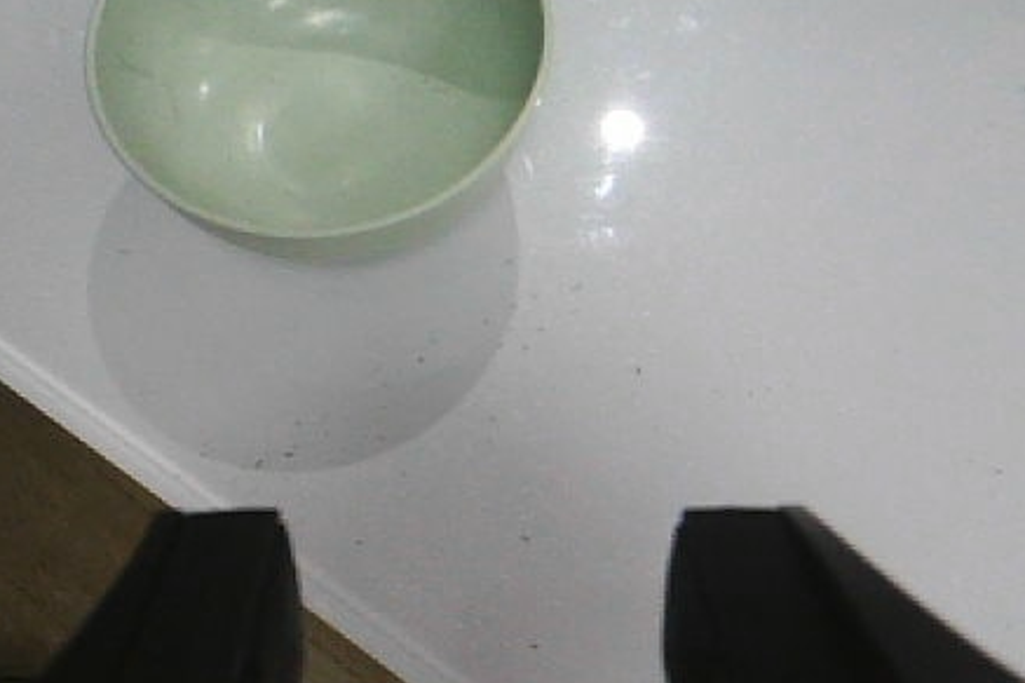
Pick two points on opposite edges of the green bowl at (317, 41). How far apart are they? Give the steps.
Actual span ≈ 12.8 cm
Opposite edges: (87, 49), (542, 49)
Apparent span = 542 − 87 = 455 px
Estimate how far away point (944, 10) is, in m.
0.41
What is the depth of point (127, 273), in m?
0.37
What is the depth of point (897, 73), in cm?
39.5
